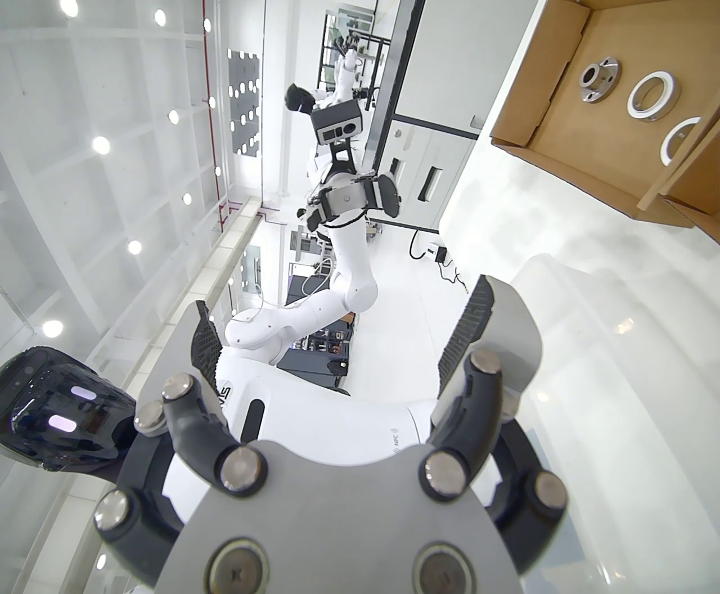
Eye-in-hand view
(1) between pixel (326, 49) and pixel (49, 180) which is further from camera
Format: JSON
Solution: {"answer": "pixel (326, 49)"}
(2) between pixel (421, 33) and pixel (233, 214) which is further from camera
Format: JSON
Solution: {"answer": "pixel (233, 214)"}
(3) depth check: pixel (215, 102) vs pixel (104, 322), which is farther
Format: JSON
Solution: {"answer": "pixel (215, 102)"}
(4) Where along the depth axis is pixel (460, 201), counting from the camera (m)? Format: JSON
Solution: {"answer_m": 0.67}
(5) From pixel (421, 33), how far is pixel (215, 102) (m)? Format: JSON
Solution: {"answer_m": 6.88}
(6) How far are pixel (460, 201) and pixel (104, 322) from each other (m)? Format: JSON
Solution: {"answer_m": 5.65}
